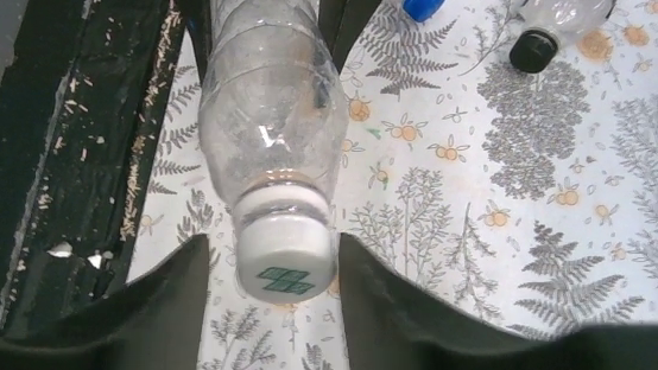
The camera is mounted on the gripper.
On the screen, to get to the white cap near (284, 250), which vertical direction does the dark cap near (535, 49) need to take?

down

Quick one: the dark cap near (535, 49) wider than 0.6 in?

yes

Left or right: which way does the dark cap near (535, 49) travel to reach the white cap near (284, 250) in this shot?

left

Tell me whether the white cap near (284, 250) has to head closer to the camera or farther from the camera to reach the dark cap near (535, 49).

farther

